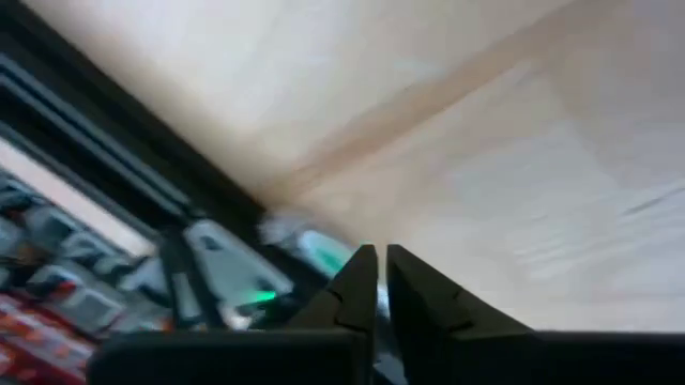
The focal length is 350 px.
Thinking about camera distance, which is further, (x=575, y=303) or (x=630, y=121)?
(x=575, y=303)

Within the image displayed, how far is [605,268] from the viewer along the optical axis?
0.122 metres

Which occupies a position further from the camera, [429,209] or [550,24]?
[429,209]

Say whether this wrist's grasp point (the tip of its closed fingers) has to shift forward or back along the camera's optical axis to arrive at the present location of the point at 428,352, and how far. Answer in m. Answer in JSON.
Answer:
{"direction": "back", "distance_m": 0.043}

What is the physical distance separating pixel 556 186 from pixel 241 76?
107 mm

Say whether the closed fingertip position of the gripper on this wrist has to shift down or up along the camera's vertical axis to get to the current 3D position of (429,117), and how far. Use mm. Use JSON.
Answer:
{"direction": "up", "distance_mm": 42}

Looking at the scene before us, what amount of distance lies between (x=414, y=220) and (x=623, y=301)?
0.084 meters

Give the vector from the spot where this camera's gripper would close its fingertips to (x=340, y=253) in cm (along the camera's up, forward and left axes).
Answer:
(-0.8, 5.4, 1.2)

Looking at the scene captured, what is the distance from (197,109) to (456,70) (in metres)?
0.101

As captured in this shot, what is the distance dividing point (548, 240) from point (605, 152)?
0.137ft

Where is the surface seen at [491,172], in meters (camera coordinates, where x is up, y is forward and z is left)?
(0.007, 0.110, -0.046)

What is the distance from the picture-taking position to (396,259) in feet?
0.304

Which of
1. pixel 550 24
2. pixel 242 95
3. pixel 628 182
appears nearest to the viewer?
pixel 550 24

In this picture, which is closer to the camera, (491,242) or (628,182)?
(628,182)

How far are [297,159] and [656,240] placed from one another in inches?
4.85

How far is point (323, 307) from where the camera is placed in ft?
0.216

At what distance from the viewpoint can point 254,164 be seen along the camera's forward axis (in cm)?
15.1

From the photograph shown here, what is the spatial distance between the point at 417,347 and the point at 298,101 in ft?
0.273

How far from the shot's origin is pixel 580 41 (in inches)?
2.95

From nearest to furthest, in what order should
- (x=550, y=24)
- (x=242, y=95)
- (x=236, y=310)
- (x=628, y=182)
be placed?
(x=550, y=24)
(x=628, y=182)
(x=242, y=95)
(x=236, y=310)

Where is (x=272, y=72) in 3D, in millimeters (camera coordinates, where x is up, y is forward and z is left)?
(40, 112, 24)

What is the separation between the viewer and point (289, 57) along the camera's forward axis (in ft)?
0.345

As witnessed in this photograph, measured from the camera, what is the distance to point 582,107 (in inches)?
3.35

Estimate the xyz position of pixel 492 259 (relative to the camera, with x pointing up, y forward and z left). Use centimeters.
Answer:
(-2.6, 14.1, -6.0)

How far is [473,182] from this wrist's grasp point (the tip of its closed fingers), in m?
0.041

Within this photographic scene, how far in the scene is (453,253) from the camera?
14.8cm

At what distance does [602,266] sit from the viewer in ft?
0.401
